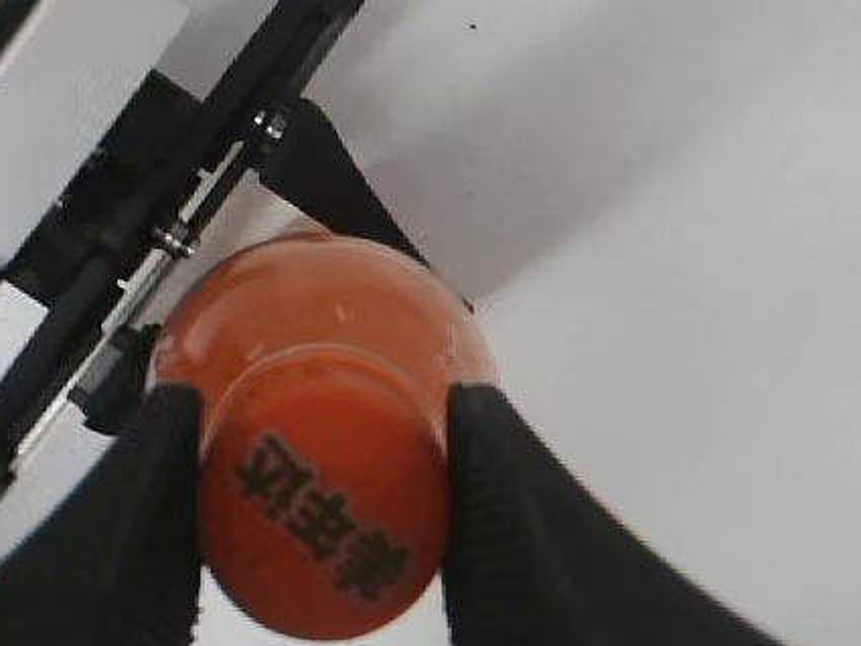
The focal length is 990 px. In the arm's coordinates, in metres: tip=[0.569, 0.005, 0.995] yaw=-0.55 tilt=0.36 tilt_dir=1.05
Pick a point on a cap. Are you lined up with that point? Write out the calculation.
Cap: pixel (327, 517)
Where the gripper would land: (327, 462)
Error right in the image ≈ -0.001 m
Error up in the image ≈ -0.002 m
Image right, in the arm's axes = (cos(yaw), sin(yaw)) = (cos(-0.55), sin(-0.55)) = (0.853, -0.523)
Image up, in the arm's axes = (-sin(yaw), cos(yaw)) = (0.523, 0.853)
Move = error right × image right + error up × image up = -0.001 × (0.853, -0.523) + (-0.002) × (0.523, 0.853) = (-0.002, -0.001) m
Goal = tip + move = (0.569, 0.005) + (-0.002, -0.001) = (0.567, 0.004) m
Length of the move = √((-0.002)² + (-0.001)²) = 0.002 m
Lined up (within 0.02 m)? 0.002 < 0.02, so yes
